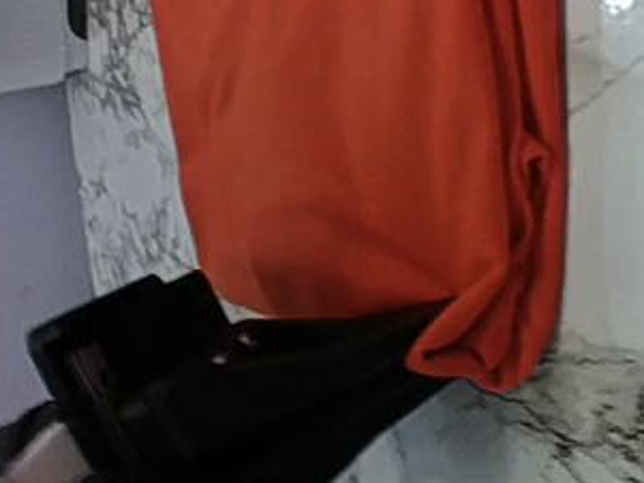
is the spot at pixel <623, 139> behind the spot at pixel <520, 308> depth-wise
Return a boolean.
false
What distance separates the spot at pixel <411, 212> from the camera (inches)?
around 7.6 inches
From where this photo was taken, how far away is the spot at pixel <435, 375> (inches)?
around 6.9 inches
